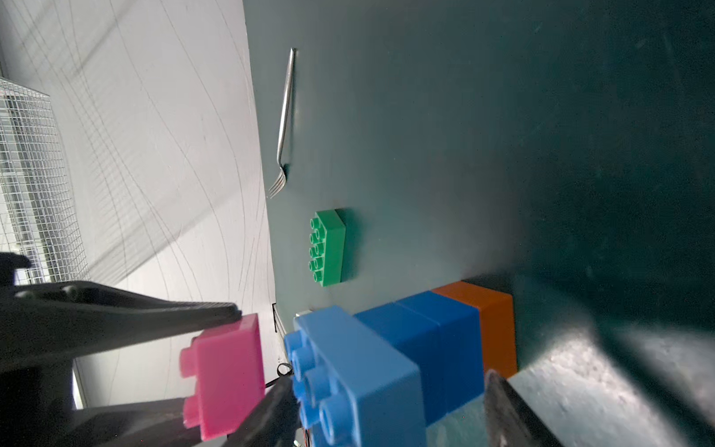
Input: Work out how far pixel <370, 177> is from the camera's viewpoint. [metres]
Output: Approximately 0.22 metres
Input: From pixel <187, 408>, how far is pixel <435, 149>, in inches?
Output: Approximately 6 inches
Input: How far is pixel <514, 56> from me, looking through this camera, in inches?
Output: Approximately 4 inches
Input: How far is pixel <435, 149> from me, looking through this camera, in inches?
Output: Approximately 6 inches
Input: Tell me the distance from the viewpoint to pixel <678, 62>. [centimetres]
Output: Approximately 7 centimetres
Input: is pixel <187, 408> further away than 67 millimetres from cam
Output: Yes
